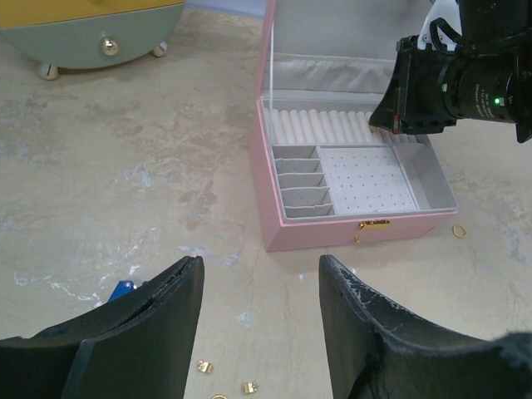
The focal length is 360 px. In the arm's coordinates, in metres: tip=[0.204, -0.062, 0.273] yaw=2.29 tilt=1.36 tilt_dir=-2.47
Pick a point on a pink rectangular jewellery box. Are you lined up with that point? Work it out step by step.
Pink rectangular jewellery box: pixel (352, 186)
Spot straight below the gripper: (214, 349)
Gap right in the picture ≈ 0.140 m
Gap up in the picture ≈ 0.174 m
Picture right, in the arm's axes = (cos(yaw), sin(yaw)) = (cos(2.29), sin(2.29)) = (-0.659, 0.752)
Picture up, in the arm's axes = (-sin(yaw), cos(yaw)) = (-0.752, -0.659)
Move = gap right × picture right + gap up × picture up = 0.140 × (-0.659, 0.752) + 0.174 × (-0.752, -0.659) = (-0.223, -0.009) m
New position = tip + move = (0.204, -0.062) + (-0.223, -0.009) = (-0.019, -0.071) m
Length of the move = √((-0.223)² + (-0.009)²) = 0.223 m
Lined up (within 0.02 m)? 0.223 ≥ 0.02, so no
